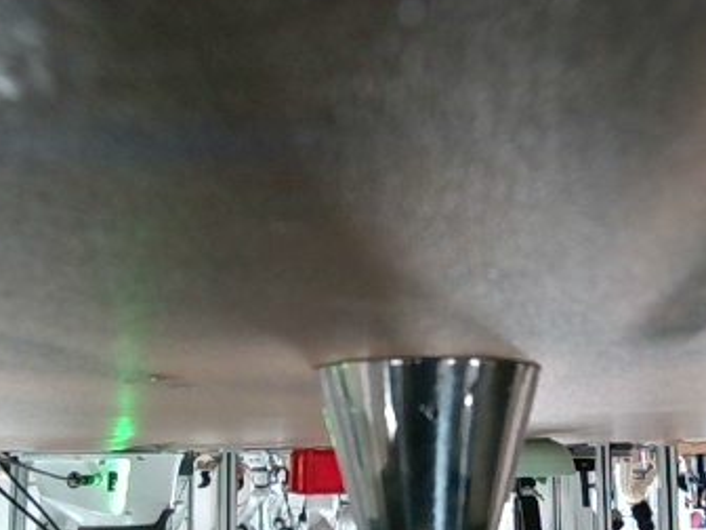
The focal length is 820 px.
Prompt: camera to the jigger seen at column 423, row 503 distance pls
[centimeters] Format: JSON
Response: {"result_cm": 13.3}

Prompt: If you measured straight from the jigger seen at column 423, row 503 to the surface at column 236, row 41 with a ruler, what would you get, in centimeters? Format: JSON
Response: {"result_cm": 10.7}

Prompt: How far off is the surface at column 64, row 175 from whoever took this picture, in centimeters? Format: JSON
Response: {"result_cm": 5.9}

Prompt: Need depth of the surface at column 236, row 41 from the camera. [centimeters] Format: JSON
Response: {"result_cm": 4.1}

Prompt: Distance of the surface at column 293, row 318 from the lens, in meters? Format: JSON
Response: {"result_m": 0.109}

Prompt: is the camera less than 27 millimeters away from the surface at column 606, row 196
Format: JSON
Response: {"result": false}

